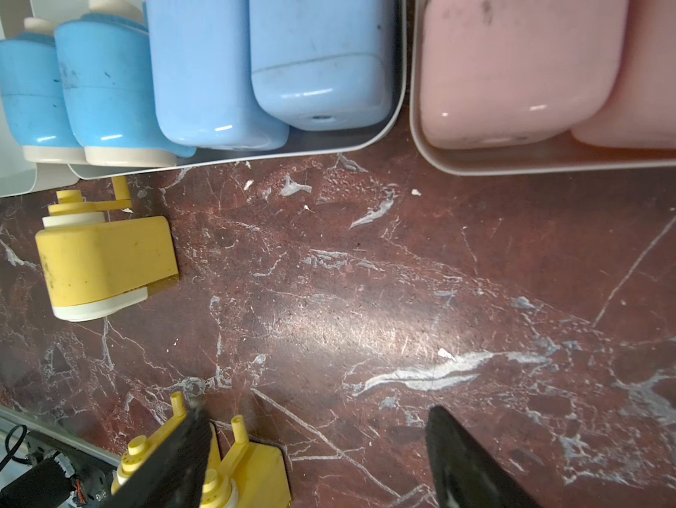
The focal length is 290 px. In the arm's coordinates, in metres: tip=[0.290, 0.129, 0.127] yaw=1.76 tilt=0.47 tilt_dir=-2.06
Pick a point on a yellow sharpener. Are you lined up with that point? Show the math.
Yellow sharpener: pixel (105, 262)
Spot straight below the gripper: (381, 303)
Offset right in the image ~ -0.190 m
Offset up in the image ~ 0.023 m
Image right, in the arm's axes = (cos(yaw), sin(yaw)) = (cos(1.76), sin(1.76)) = (-0.188, 0.982)
Image up, in the arm's axes = (-sin(yaw), cos(yaw)) = (-0.982, -0.188)
Move = offset right * image right + offset up * image up = -0.190 * (-0.188, 0.982) + 0.023 * (-0.982, -0.188) = (0.013, -0.191) m
Goal = tip + move = (0.290, 0.129) + (0.013, -0.191) = (0.303, -0.062) m
Length of the move = sqrt(0.013**2 + (-0.191)**2) = 0.191 m
Lined up (within 0.02 m)? 0.191 >= 0.02, so no
